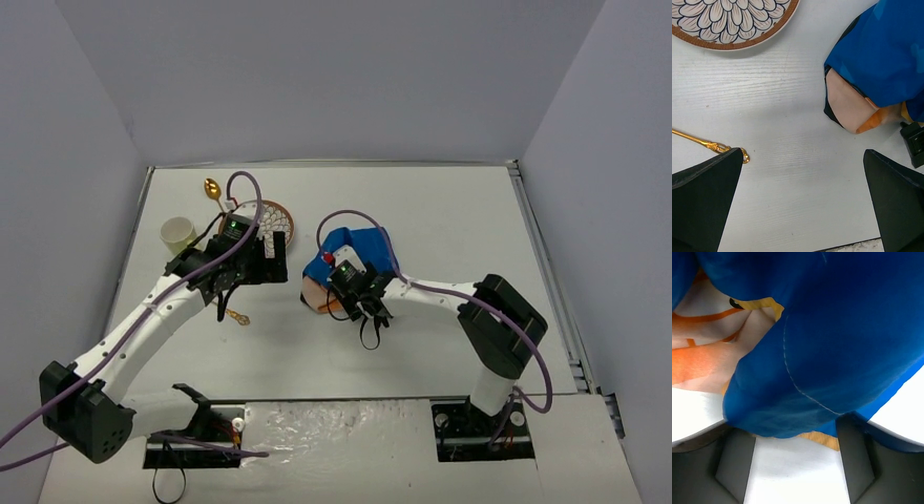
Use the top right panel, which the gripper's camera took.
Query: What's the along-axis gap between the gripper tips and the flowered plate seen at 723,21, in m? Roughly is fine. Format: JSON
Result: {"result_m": 0.20}
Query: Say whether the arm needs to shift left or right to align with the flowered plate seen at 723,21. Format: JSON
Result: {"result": "left"}
